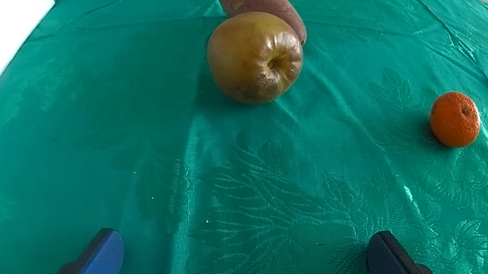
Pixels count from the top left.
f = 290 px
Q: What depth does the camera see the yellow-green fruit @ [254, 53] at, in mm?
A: 124 mm
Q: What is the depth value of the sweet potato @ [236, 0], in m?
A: 0.17 m
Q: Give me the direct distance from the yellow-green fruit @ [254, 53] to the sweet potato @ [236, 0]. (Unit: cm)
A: 8 cm
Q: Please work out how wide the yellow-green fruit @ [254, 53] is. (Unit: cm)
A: 4 cm
